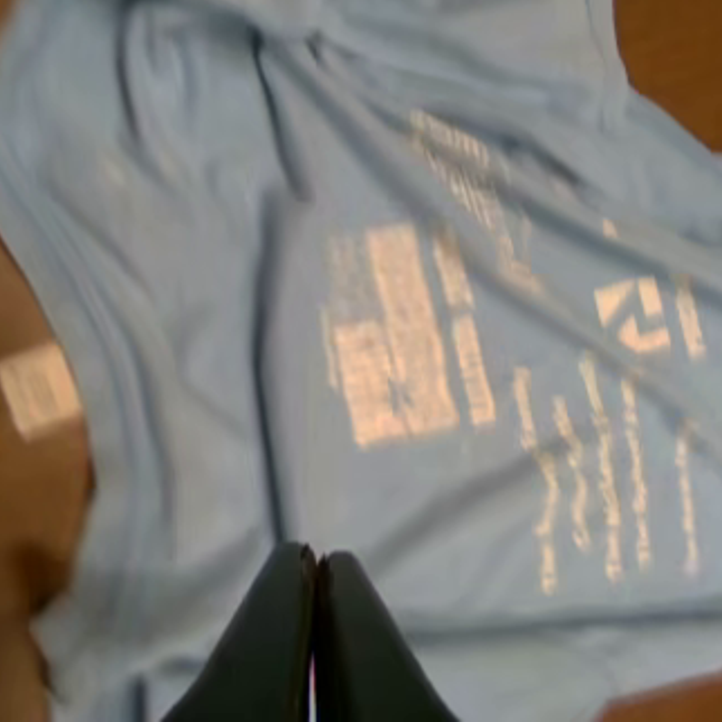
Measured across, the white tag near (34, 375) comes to 2.3 centimeters.
